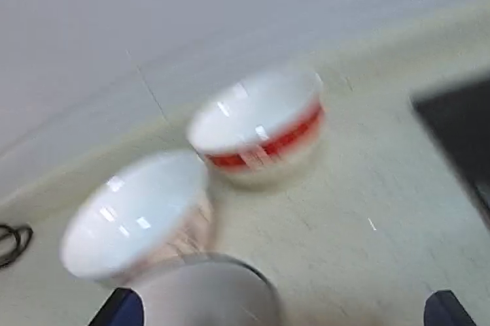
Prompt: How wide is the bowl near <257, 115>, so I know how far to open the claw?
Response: Around 9.0 cm

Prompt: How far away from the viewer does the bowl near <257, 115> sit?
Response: Around 33.6 cm

